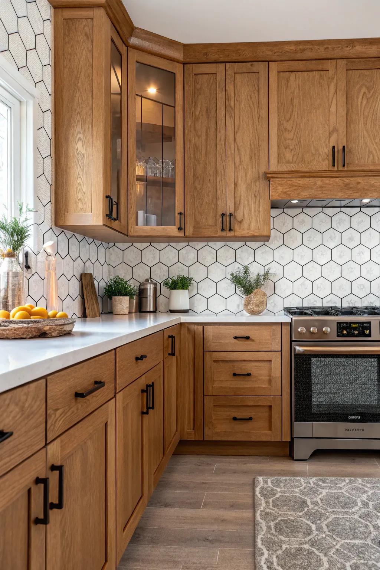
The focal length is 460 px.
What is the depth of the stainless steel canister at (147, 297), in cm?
325.2
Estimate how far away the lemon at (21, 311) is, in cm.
153.2
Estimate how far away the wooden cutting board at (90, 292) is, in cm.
277.0
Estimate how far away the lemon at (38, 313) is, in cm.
157.8
